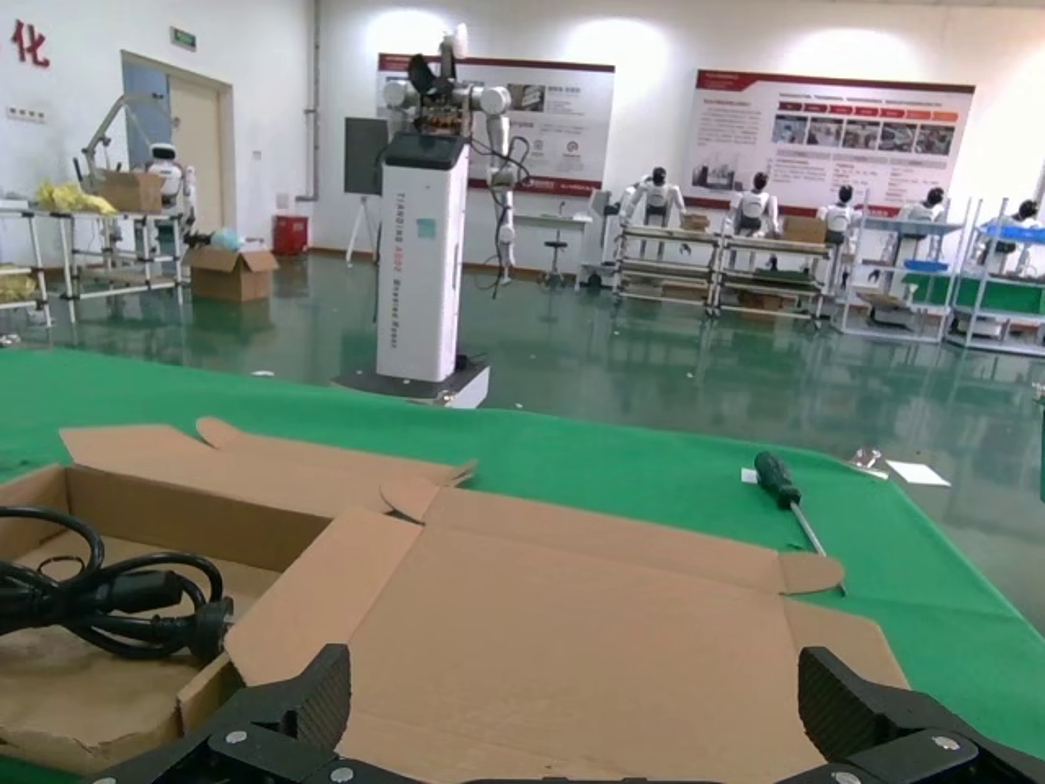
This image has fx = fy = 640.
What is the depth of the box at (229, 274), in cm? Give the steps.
True size: about 58.8 cm
Edge pixels: (194, 272), (270, 277)
Apparent size = sqrt((270 - 194)^2 + (277 - 272)^2) = 76 px
Distance = focal length * true size / apparent size = 640 * 58.8 / 76 = 495.2 cm
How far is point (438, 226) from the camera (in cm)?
241.9
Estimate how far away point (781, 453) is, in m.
0.763
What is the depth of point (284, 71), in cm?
639.2
